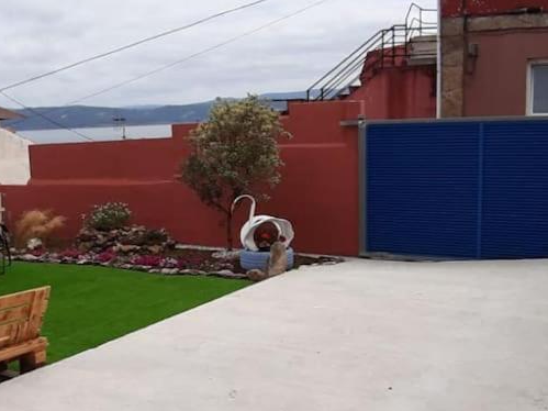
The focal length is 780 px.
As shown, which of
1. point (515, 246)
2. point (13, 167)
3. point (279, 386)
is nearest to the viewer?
point (279, 386)

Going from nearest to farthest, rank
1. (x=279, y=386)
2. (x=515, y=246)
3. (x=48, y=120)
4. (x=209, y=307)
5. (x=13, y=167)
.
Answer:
(x=279, y=386)
(x=209, y=307)
(x=515, y=246)
(x=48, y=120)
(x=13, y=167)

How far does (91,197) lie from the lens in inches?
500

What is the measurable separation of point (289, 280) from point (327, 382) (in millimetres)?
3781

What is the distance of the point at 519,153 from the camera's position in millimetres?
10083

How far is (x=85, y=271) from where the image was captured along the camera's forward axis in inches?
387

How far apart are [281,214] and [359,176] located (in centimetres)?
129

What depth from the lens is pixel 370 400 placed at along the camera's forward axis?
4.92 metres

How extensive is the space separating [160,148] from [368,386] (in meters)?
8.17

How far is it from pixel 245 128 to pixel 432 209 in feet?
8.78

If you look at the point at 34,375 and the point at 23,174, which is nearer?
the point at 34,375

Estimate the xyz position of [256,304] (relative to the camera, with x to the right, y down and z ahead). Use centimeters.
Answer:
(-18, 98, 769)

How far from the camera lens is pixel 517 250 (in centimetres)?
1020

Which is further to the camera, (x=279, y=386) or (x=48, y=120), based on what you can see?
(x=48, y=120)

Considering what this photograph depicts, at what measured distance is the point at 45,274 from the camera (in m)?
9.73

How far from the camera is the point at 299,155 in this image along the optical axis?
444 inches

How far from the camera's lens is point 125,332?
6708 mm

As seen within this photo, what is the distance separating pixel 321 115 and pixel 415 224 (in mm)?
2740

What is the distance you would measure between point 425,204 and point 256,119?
8.20 ft

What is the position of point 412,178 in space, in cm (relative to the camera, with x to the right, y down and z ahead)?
(181, -34, 1058)

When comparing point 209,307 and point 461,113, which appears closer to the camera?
point 209,307

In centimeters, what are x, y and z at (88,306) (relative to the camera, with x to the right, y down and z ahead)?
(-189, 102, 777)

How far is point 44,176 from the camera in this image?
14074 millimetres
